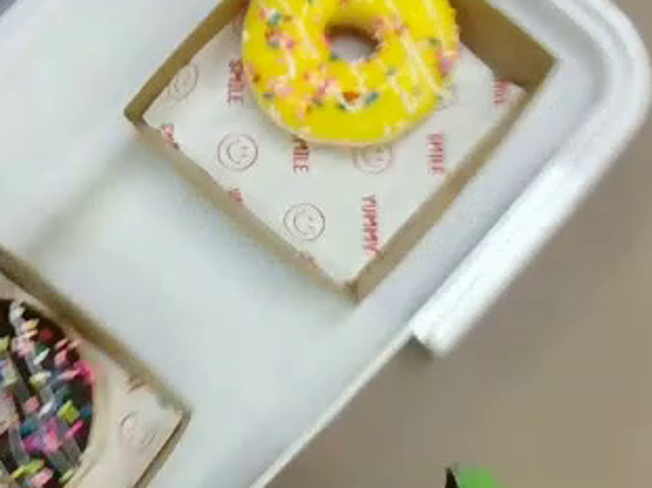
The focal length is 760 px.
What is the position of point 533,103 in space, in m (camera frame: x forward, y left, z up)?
(0.317, -0.090, 0.060)

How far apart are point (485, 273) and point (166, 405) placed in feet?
0.460

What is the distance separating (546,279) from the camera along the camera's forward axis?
1.098 ft

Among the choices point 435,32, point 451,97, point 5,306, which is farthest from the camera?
point 451,97

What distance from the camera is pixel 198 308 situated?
32.4cm

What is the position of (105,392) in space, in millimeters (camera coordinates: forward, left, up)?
(296, 89, -61)

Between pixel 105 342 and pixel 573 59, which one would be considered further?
pixel 573 59

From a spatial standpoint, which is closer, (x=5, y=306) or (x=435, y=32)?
(x=5, y=306)

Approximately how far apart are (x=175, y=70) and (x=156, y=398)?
0.141 metres

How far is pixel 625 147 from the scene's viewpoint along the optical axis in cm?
34.7

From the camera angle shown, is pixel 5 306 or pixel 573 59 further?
pixel 573 59

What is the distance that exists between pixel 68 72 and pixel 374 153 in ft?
0.494

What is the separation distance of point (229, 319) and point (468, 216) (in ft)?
0.372

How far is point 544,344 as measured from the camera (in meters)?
0.329

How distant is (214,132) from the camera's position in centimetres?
33.9

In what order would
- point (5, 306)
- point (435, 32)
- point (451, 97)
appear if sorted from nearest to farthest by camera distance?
point (5, 306)
point (435, 32)
point (451, 97)

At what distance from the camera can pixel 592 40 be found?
334 mm

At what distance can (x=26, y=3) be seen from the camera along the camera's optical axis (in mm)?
353

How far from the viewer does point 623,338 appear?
0.331 m

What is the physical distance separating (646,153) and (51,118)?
28.6 cm

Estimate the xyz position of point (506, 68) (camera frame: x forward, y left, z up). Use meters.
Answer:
(0.340, -0.085, 0.081)

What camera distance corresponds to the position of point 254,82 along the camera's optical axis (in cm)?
31.7

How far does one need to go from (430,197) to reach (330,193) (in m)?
0.044
